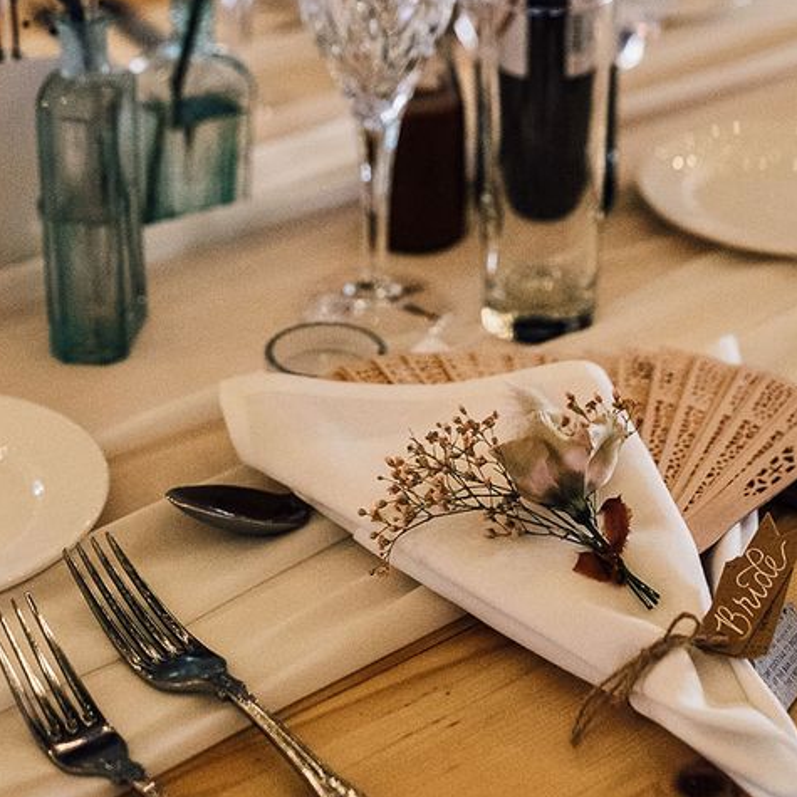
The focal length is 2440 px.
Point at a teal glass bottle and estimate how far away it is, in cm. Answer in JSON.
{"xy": [89, 198], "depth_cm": 96.0}
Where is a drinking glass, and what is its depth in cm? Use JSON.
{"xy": [376, 29], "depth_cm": 98.0}
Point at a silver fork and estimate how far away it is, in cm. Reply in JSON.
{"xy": [212, 675], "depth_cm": 79.5}
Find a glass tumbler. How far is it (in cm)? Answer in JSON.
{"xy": [541, 145], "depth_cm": 100.6}
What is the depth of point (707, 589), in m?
0.801
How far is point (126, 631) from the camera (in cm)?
81.5
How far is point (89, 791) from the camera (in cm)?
75.9
